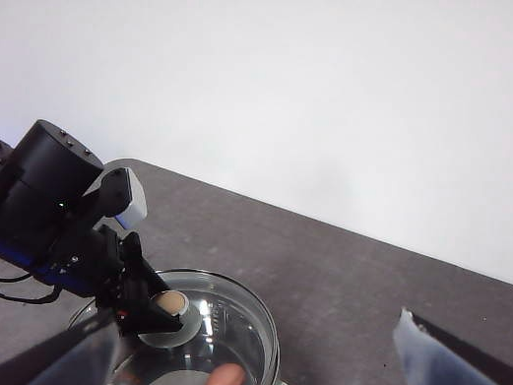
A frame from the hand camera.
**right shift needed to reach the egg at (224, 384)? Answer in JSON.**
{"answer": false}

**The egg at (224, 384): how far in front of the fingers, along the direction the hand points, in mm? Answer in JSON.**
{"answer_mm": 300}

